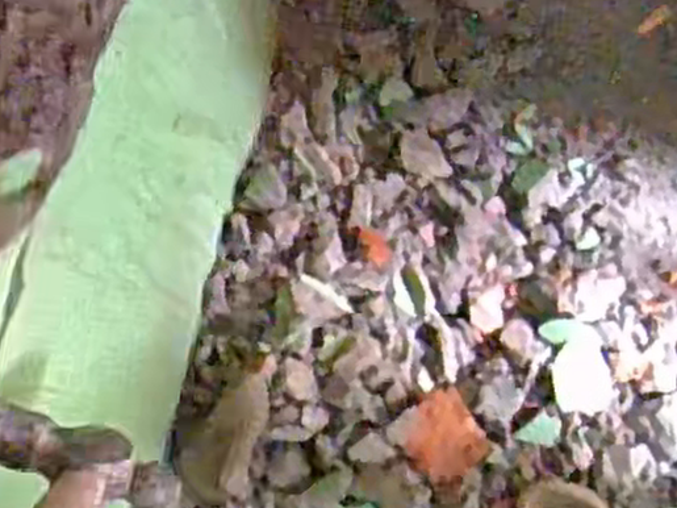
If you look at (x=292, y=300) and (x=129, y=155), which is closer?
(x=129, y=155)

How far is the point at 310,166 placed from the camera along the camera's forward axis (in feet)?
4.147

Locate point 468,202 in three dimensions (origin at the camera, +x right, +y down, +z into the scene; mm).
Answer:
(170, -67, 1285)

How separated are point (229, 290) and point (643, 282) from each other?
53.2 cm

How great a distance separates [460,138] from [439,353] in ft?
0.936

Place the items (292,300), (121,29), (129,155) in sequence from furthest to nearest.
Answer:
(292,300) → (129,155) → (121,29)

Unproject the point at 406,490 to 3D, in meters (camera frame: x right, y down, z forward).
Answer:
(0.082, 0.275, 1.191)

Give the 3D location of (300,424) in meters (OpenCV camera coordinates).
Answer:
(-0.042, 0.196, 1.193)

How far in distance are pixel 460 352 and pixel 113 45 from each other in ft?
2.167

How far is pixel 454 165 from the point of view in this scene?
129.7 cm

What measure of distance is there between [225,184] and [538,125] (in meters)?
0.430

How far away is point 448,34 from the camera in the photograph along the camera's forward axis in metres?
1.334

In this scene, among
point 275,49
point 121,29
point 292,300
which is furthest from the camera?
point 275,49

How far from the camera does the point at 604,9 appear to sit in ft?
4.343

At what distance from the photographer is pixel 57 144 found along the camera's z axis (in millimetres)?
698

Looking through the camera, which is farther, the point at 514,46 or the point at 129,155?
the point at 514,46

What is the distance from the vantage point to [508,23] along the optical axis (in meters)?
1.335

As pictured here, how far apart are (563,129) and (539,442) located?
1.351 feet

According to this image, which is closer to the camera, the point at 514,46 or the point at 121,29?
the point at 121,29

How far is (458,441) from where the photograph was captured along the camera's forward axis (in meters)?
1.213

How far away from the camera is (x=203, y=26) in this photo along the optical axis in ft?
3.135

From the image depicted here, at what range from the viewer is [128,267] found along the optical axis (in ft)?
2.951

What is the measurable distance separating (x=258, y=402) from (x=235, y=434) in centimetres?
4.4
